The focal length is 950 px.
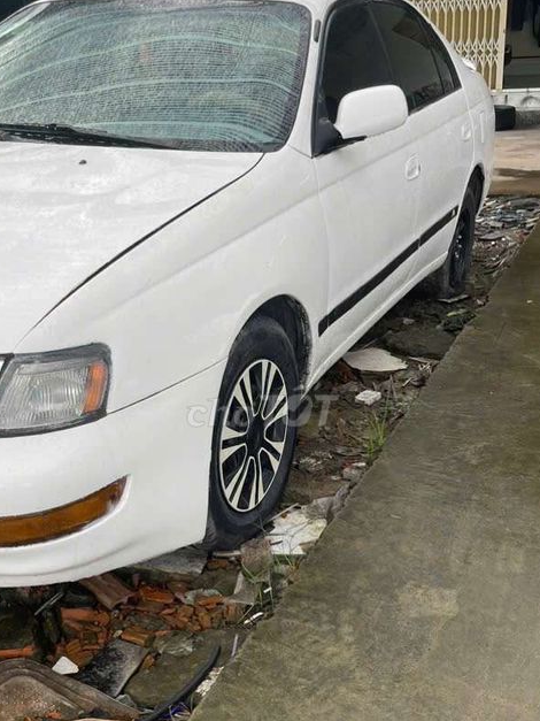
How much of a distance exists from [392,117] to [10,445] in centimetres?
184

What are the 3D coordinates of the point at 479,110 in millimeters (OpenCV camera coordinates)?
(1113, -1320, 5123)

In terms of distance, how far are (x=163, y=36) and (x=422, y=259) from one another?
1601 mm

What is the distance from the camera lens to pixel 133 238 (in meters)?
2.34

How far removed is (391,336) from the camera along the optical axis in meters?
4.74

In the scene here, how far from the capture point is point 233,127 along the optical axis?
3.04 metres

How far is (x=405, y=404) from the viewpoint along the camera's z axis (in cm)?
400

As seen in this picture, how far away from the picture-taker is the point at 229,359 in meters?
2.54

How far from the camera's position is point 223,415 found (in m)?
2.54

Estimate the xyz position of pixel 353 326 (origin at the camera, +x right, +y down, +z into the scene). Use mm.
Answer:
(312, -128, 3570)

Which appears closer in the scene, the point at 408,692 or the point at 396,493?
the point at 408,692

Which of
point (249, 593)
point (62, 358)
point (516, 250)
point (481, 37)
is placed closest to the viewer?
point (62, 358)

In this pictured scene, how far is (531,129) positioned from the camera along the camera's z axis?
436 inches

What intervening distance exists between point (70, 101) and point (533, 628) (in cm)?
222

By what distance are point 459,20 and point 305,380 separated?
899 centimetres

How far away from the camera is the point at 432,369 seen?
4369 mm

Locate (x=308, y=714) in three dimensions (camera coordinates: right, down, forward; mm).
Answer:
(88, 808, 2128)

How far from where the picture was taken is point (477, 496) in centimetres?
305

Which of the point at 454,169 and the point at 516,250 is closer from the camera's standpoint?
the point at 454,169

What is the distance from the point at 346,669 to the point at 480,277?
12.7ft

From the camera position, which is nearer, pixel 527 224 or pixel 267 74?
pixel 267 74

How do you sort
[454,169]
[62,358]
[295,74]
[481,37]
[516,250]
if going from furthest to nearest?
[481,37], [516,250], [454,169], [295,74], [62,358]

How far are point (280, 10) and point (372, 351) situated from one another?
168 centimetres
